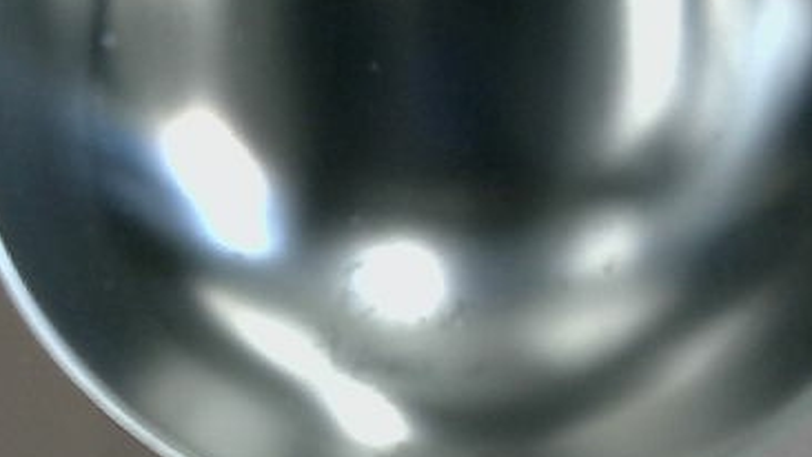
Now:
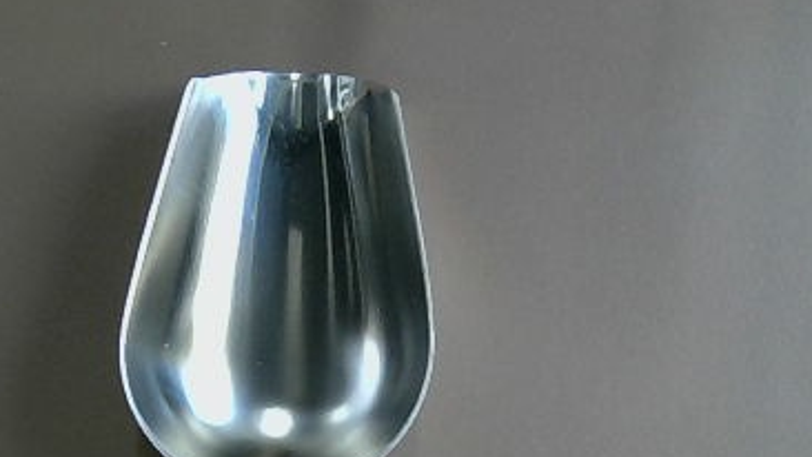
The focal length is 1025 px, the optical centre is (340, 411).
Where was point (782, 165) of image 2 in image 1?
out of view
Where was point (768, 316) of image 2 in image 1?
out of view
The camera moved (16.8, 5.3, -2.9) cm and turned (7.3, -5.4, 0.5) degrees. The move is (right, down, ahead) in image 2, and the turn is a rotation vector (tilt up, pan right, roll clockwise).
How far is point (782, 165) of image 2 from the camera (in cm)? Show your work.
Same point in image 1: out of view, so can't triangulate
Depth ~ 35.1 cm
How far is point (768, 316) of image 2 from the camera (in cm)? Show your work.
Same point in image 1: out of view, so can't triangulate
Depth ~ 35.2 cm
